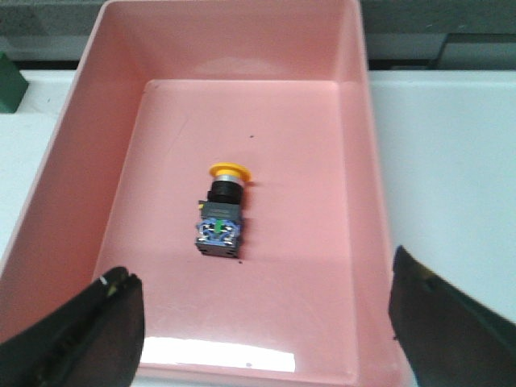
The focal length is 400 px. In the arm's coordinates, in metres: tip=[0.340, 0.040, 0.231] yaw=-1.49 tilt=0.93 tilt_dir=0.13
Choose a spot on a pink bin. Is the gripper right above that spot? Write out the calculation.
Pink bin: pixel (187, 86)
Where the gripper would land: (286, 382)
Error right in the image ≈ -0.093 m
Error up in the image ≈ 0.298 m
Image right, in the arm's axes = (cos(yaw), sin(yaw)) = (cos(-1.49), sin(-1.49)) = (0.081, -0.997)
Image up, in the arm's axes = (-sin(yaw), cos(yaw)) = (0.997, 0.081)
Move = error right × image right + error up × image up = -0.093 × (0.081, -0.997) + 0.298 × (0.997, 0.081) = (0.290, 0.117) m
Goal = tip + move = (0.340, 0.040) + (0.290, 0.117) = (0.630, 0.157) m
Length of the move = √(0.290² + 0.117²) = 0.313 m
Lined up (within 0.02 m)? 0.313 ≥ 0.02, so no
